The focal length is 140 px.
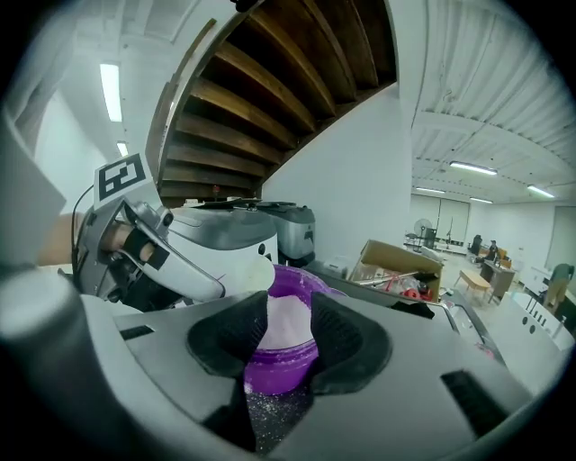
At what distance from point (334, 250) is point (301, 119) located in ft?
4.502

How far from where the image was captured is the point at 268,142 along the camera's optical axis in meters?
1.337

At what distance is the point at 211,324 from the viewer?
2.02 inches

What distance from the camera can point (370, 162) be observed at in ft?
3.663

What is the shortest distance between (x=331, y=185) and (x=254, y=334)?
1.443 metres

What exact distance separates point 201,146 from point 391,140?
177.7 cm

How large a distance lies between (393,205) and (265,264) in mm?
1435

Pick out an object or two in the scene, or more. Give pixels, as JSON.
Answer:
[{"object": "bowl", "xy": [269, 364]}]

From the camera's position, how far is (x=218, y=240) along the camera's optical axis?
0.421 metres

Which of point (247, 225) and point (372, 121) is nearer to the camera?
point (247, 225)

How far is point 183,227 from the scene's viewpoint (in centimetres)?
41.4

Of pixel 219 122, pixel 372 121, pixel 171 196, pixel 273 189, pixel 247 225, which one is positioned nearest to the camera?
pixel 247 225

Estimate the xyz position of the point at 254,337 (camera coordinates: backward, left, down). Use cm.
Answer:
(-7.7, 2.4, 7.7)

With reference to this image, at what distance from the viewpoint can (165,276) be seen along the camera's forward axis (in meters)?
0.088

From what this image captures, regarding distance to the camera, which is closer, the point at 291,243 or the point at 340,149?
the point at 291,243

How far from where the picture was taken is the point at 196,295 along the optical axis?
10.2 cm

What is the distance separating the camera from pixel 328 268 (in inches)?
39.23

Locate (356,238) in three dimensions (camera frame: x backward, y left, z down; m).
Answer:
(-1.311, -0.705, 0.123)
